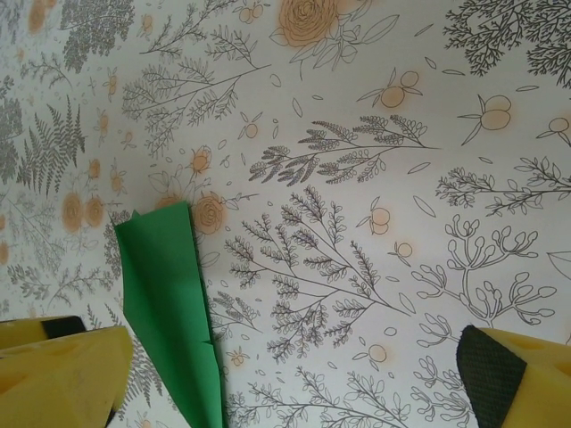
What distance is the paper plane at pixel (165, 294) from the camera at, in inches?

Somewhere near 10.1 inches.

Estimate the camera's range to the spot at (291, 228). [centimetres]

About 20.5 centimetres from the camera.

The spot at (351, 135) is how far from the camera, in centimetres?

Approximately 18.5 centimetres.

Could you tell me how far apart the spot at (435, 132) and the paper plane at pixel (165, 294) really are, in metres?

Looks like 0.210 metres.

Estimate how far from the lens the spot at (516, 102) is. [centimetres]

Looks like 14.6 centimetres.

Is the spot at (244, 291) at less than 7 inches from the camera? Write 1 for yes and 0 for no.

0

